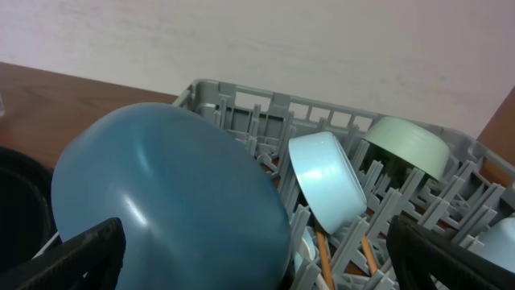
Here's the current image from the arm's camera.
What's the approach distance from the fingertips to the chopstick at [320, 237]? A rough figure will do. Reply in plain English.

Projected onto the approach axis, the distance from the fingertips to the chopstick at [320, 237] comes to 0.15m.

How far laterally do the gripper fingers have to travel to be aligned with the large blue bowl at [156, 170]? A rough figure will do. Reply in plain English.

Relative to the jaws, the side-to-side position of the large blue bowl is 0.06m left.

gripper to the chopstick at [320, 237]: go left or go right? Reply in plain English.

Horizontally, the chopstick at [320, 237] is offset from the gripper to the right.

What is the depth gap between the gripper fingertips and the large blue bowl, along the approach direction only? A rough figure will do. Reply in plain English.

To be level with the large blue bowl, the gripper must still advance 0.06m.

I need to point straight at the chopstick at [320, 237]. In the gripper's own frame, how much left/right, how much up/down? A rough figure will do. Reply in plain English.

Aligning the claw with the chopstick at [320, 237] in the gripper frame takes 0.07m right and 0.14m down.

